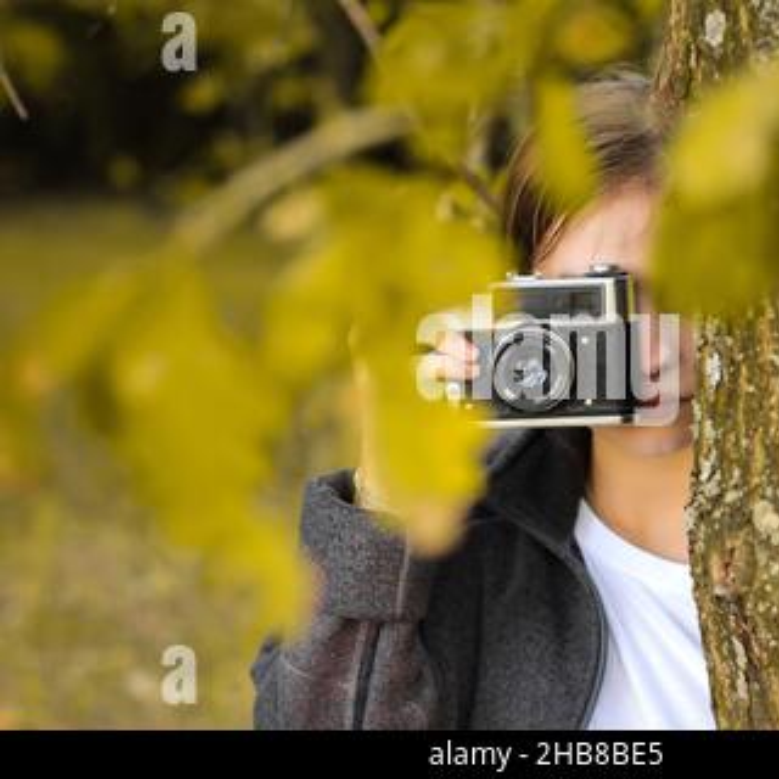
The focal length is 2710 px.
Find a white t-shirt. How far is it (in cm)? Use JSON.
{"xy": [646, 636], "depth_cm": 182.2}
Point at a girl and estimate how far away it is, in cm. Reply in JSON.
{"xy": [531, 529], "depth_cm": 183.9}
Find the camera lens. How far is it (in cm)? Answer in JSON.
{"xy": [531, 368], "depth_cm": 167.0}
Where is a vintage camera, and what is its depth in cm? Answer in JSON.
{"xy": [556, 351], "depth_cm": 165.0}
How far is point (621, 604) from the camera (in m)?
1.83
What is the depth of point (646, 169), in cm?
175.5
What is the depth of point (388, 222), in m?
1.09
